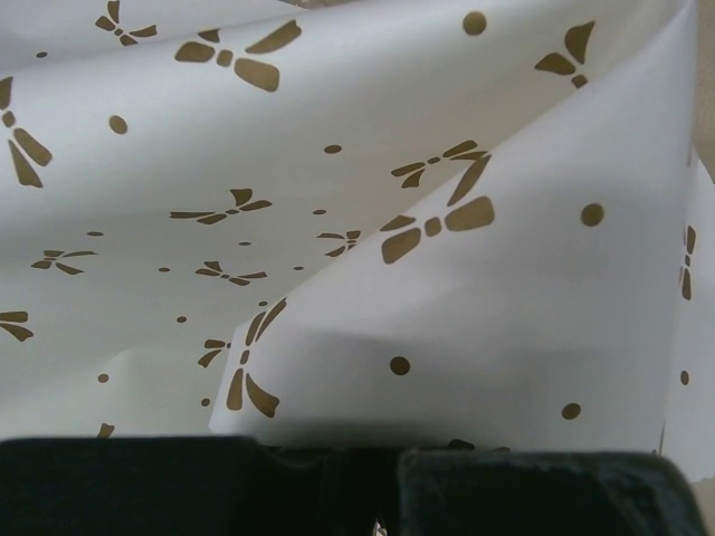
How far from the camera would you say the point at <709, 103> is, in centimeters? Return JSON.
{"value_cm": 20.5}
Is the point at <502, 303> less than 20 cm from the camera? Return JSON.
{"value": true}
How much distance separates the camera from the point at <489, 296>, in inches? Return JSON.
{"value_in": 2.9}
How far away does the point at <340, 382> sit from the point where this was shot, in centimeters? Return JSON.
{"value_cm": 7.7}
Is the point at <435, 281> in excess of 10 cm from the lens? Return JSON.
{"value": false}
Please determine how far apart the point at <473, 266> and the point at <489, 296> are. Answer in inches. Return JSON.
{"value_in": 0.2}
